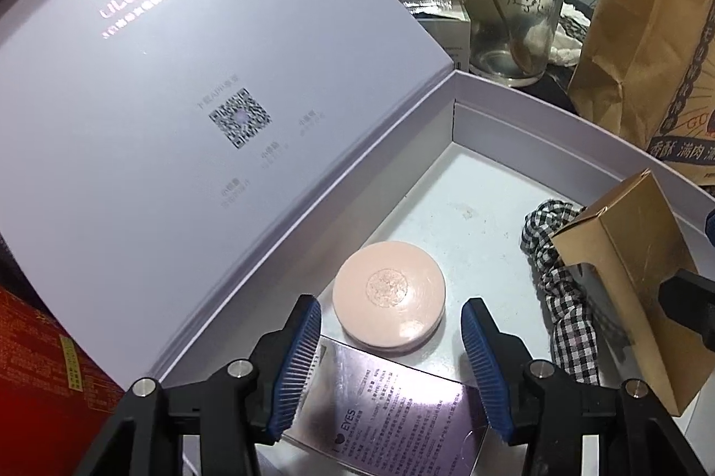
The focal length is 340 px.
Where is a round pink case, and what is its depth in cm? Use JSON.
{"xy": [390, 284], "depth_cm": 14.5}
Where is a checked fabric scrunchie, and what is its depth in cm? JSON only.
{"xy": [574, 339], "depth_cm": 12.4}
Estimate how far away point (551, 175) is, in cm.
17.9
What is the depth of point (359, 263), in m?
0.151
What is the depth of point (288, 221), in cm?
12.6
